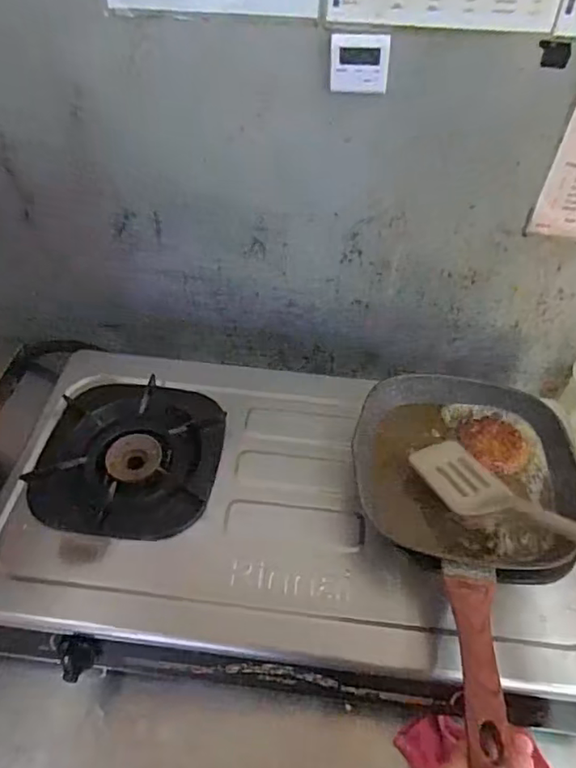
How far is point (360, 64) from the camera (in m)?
0.547
